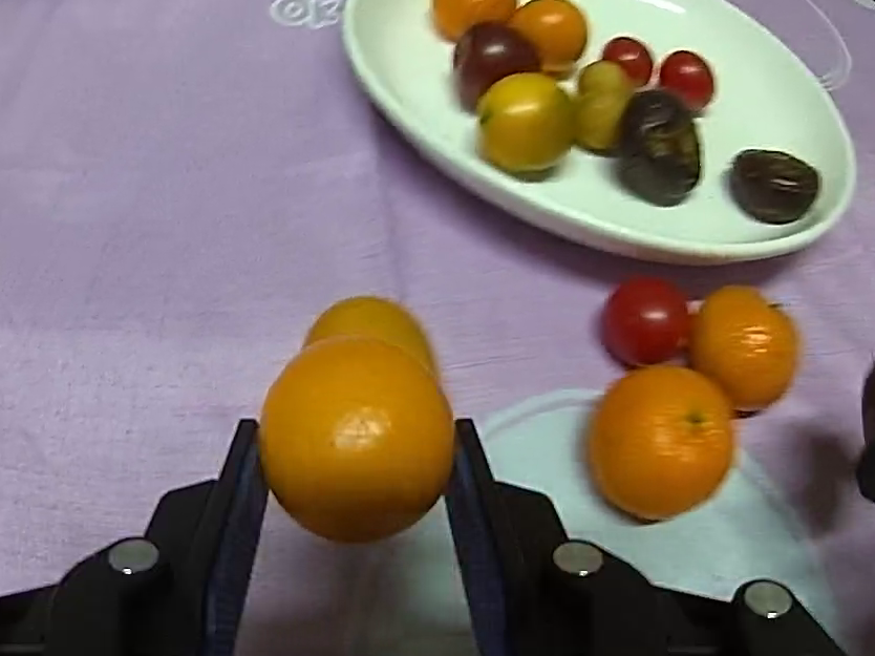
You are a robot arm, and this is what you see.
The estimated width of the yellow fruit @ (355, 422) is 31 millimetres.
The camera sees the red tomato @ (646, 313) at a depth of 188 millimetres.
